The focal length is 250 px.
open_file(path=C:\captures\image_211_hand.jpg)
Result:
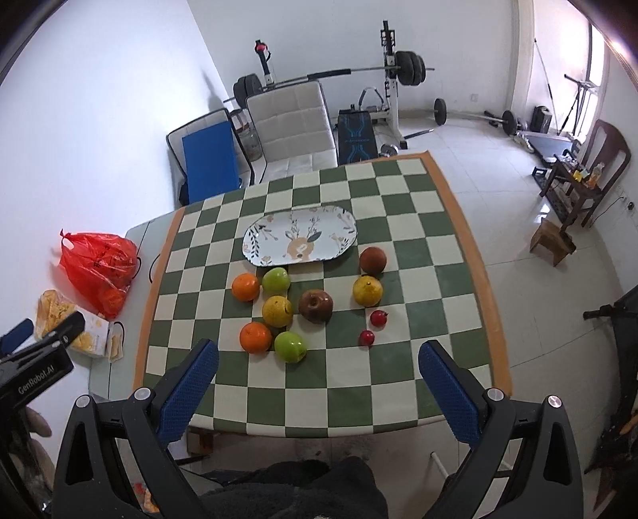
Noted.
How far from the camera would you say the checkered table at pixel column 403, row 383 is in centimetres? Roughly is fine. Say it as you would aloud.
Thirty-eight centimetres.
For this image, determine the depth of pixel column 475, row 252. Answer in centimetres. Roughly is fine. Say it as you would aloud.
Forty-six centimetres.
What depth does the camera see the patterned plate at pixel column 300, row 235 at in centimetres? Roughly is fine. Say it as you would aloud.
Fifty-seven centimetres.
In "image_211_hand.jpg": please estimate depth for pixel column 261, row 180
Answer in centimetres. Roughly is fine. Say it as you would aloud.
One hundred twenty-one centimetres.
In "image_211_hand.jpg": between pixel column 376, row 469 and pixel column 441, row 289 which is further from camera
Pixel column 376, row 469.
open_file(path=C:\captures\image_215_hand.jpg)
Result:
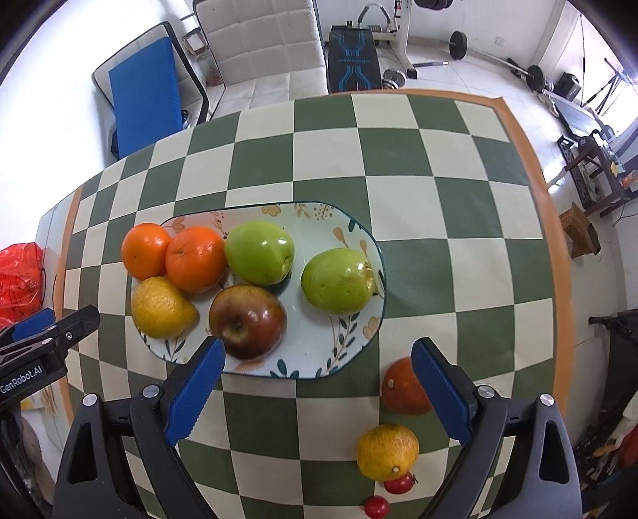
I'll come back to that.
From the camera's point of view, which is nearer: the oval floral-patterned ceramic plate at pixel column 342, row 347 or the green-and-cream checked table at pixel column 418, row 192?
The oval floral-patterned ceramic plate.
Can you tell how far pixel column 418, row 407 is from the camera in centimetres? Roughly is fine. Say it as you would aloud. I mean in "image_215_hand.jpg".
Sixteen centimetres.
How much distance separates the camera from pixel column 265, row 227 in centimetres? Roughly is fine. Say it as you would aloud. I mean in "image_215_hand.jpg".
Nineteen centimetres.
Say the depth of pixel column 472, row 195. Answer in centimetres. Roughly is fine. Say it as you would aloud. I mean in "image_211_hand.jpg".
One hundred forty-one centimetres.
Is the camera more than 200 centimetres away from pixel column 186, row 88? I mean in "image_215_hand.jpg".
Nope.
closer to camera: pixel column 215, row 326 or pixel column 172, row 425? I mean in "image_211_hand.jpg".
Pixel column 172, row 425.
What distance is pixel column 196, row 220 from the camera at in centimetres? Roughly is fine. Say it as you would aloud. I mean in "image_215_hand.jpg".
Twenty-three centimetres.
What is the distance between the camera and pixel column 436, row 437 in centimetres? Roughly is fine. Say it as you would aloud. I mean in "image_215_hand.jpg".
Eighteen centimetres.
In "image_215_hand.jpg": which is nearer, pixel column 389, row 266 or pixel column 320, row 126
Pixel column 389, row 266.
